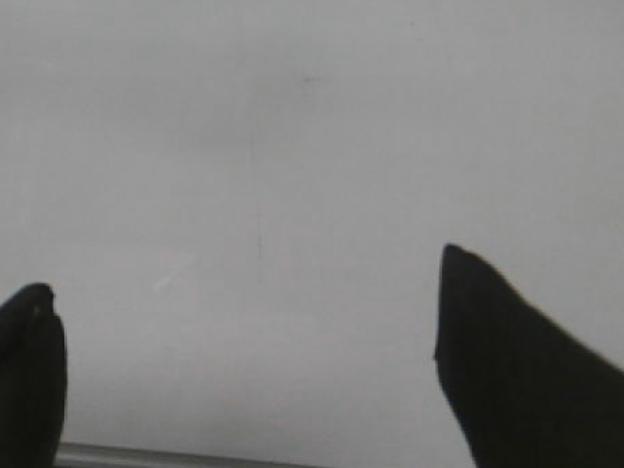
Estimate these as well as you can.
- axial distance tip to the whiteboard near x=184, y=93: 22cm
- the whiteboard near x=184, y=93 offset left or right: 3cm to the left
